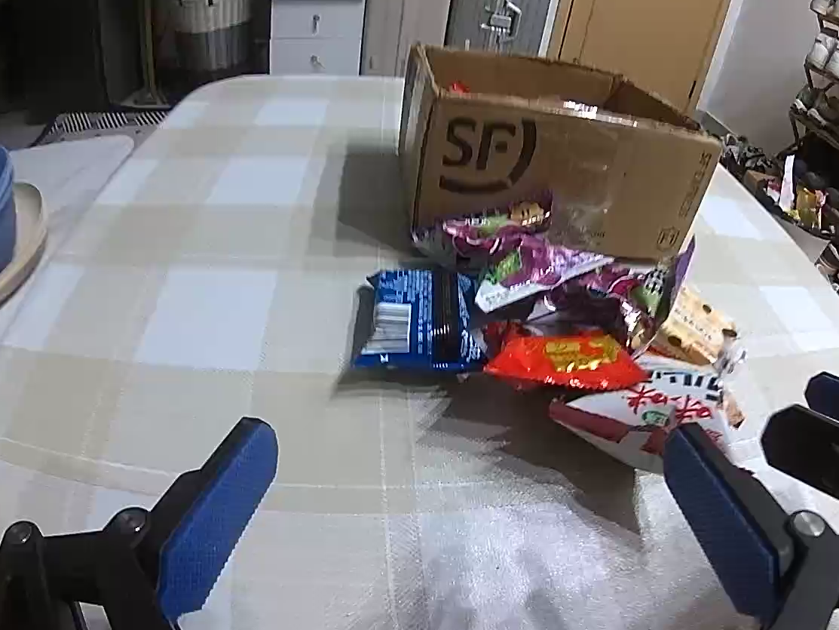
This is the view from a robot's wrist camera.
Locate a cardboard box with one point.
(558, 170)
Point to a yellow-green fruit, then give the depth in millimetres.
This image doesn't seem to have a yellow-green fruit in it.
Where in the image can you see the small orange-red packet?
(562, 359)
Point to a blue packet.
(415, 325)
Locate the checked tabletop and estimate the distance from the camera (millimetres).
(197, 299), 279 mm
